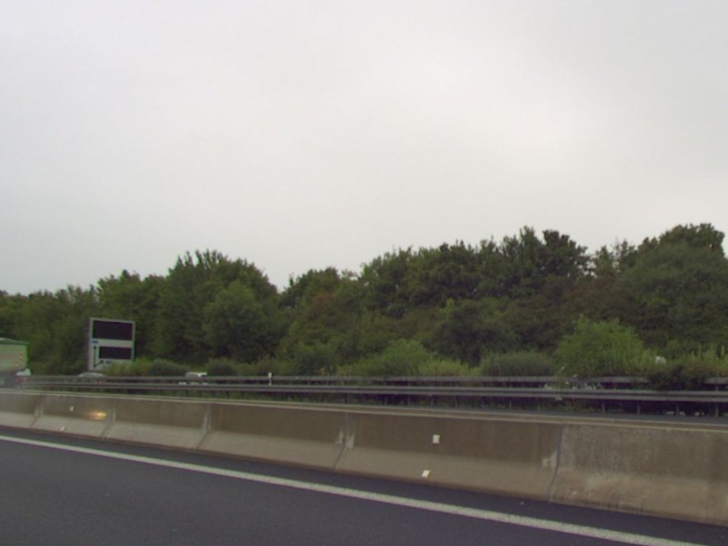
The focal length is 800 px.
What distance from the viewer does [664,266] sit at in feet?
175

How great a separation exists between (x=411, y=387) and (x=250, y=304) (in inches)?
1840

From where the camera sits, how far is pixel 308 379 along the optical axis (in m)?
38.6

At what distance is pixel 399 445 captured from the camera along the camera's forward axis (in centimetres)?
988

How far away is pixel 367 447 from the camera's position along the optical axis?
409 inches

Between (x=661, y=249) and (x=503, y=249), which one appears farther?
(x=503, y=249)

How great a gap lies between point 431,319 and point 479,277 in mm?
5595

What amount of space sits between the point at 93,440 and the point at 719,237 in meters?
53.4

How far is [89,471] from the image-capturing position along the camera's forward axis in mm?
11646

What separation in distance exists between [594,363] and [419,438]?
17439 mm

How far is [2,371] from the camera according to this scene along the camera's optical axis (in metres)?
45.7

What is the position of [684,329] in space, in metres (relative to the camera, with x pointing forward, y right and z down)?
(49.44, 20.78, 3.49)

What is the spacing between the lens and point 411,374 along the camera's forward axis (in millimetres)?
32799

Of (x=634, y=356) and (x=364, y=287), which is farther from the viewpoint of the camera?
(x=364, y=287)

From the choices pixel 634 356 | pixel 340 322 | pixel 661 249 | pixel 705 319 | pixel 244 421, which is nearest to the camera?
pixel 244 421

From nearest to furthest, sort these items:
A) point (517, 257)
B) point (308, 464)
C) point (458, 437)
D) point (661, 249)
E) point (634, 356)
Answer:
point (458, 437), point (308, 464), point (634, 356), point (661, 249), point (517, 257)

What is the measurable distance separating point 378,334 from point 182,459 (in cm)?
5365

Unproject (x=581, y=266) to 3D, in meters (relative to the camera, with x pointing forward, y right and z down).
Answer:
(63.70, 17.79, -0.60)

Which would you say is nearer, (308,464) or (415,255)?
(308,464)

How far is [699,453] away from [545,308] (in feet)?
169

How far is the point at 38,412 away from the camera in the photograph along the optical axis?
730 inches

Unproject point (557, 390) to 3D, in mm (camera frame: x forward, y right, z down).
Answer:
(26774, 6686, 3921)

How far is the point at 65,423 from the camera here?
57.1 feet
